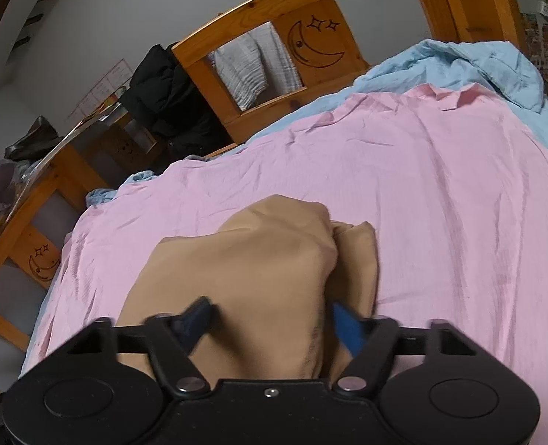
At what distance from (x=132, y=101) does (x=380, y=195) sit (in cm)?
94.7

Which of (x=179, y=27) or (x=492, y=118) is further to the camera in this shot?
(x=179, y=27)

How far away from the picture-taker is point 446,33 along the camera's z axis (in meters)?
0.322

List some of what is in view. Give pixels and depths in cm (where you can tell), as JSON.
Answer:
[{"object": "tan garment", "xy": [261, 279]}, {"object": "blue blanket", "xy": [453, 69], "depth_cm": 30.0}, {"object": "pink sheet", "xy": [434, 191], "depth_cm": 22.1}]

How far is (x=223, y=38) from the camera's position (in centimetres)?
41.4

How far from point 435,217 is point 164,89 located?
2.682 feet

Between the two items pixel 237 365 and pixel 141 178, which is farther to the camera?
pixel 141 178

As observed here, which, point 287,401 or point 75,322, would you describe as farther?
point 75,322

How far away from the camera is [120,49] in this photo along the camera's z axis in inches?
70.44

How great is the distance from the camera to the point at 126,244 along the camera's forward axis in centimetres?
44.8

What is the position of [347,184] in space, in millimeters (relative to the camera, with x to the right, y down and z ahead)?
(79, -42, 288)

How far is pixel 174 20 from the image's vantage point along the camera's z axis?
161.0 centimetres

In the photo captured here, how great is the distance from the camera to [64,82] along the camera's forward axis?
2015 mm

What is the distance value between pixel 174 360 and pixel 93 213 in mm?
727

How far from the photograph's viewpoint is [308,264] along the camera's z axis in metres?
0.147

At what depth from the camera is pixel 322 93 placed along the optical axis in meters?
0.463

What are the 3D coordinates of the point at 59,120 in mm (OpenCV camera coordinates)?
(-2543, -1272, 2383)

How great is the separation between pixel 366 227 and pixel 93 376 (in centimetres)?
21.7
